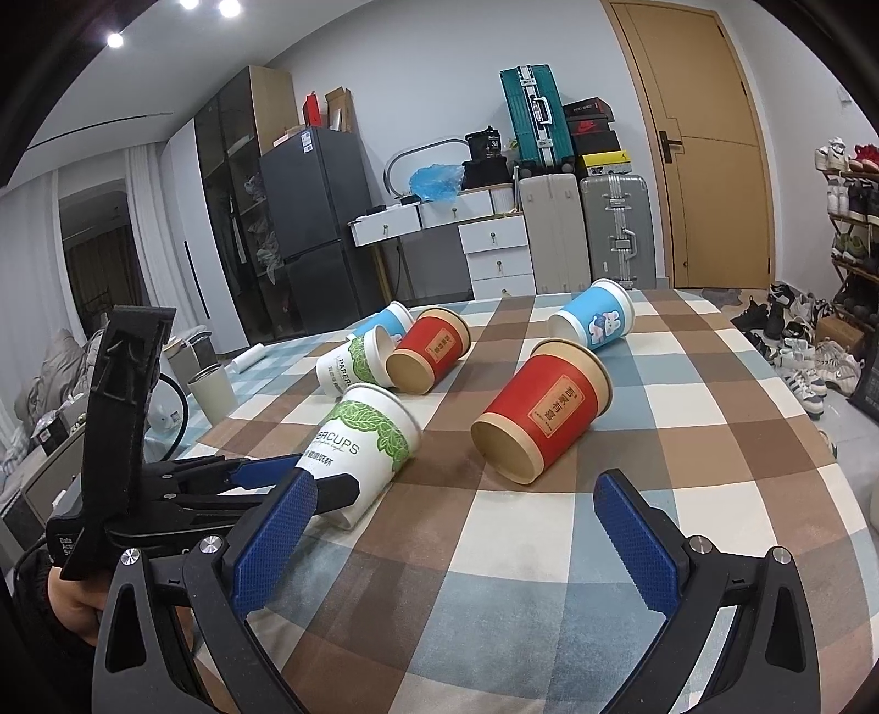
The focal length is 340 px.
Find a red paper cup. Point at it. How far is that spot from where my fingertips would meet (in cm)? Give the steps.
Where the fingertips would meet: pixel (457, 472), depth ~ 12.9 cm
Red paper cup: pixel (438, 340), depth ~ 35.1 cm
Forward = object depth - fingertip depth = 35.1 - 12.9 = 22.2 cm
Right of the fingertips ~ -1.9 cm
Down from the fingertips ~ -7.7 cm
Total distance = sqrt(forward**2 + right**2 + down**2) = sqrt(22.2**2 + (-1.9)**2 + (-7.7)**2) = 23.6 cm
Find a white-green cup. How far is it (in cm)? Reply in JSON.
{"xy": [358, 360], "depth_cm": 35.2}
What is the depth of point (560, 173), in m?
1.43
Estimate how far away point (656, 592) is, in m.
0.06
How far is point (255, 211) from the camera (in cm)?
199.0
